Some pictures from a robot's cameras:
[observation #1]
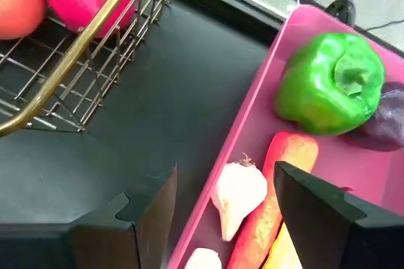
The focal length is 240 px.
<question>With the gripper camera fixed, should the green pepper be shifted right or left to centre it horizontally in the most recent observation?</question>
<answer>left</answer>
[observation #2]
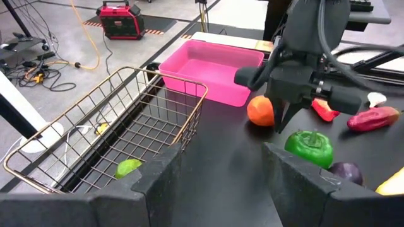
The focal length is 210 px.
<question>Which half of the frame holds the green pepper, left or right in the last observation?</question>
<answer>right</answer>
